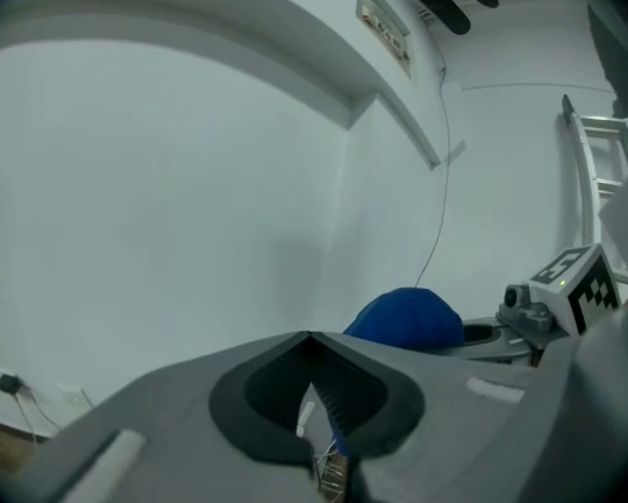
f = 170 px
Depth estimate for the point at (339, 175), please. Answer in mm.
599
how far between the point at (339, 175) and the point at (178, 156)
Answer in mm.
498
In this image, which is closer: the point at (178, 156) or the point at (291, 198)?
point at (178, 156)
